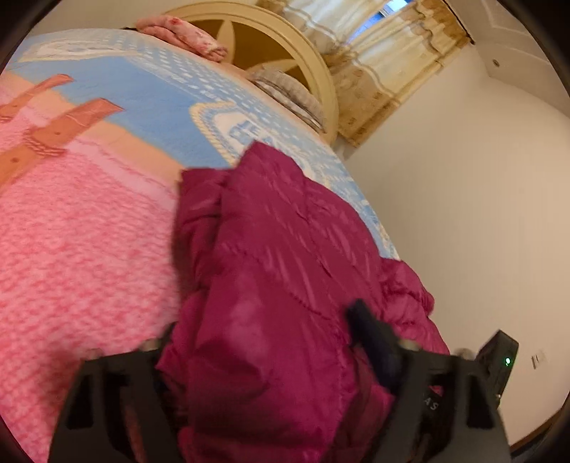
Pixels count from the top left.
Which one is more distant from the lens: the spot at pixel <419, 246> or the spot at pixel <358, 129>? Answer in a sentence. The spot at pixel <358, 129> is deeper.
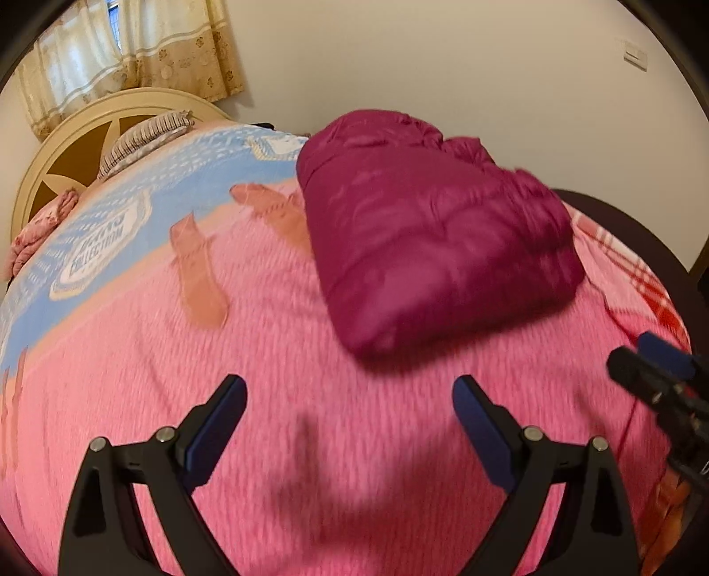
Which one is more distant from the lens: the spot at pixel <201, 108> or the spot at pixel <421, 472>? Answer in a sentence. The spot at pixel <201, 108> is deeper.
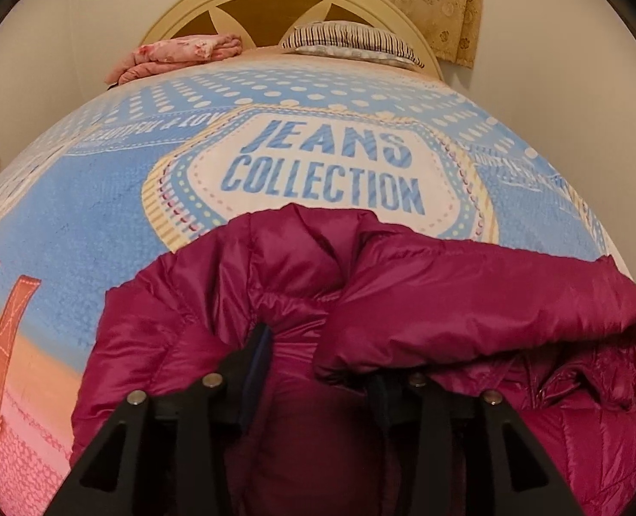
Which one is more distant from the lens: the spot at pixel <415, 50> or the spot at pixel <313, 329>? Answer in a sentence. The spot at pixel <415, 50> is deeper.
